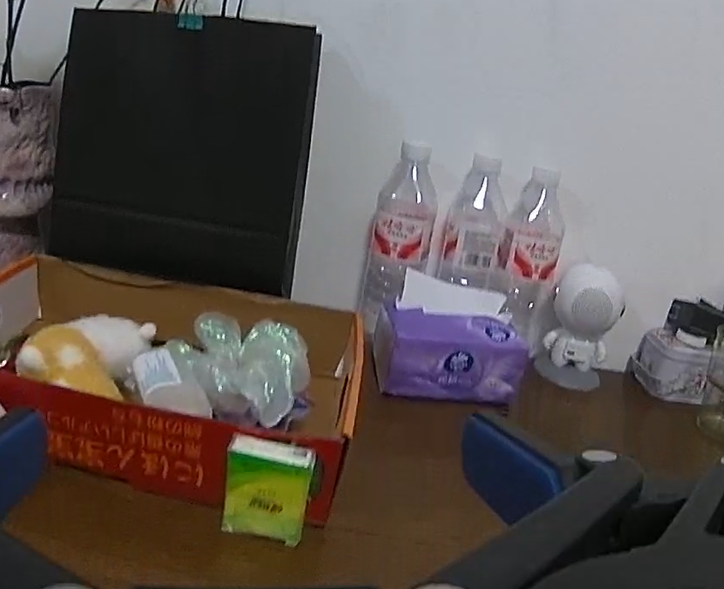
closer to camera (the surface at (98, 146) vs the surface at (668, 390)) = The surface at (98, 146).
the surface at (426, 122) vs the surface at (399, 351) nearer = The surface at (399, 351).
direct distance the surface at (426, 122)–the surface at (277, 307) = 27 centimeters.
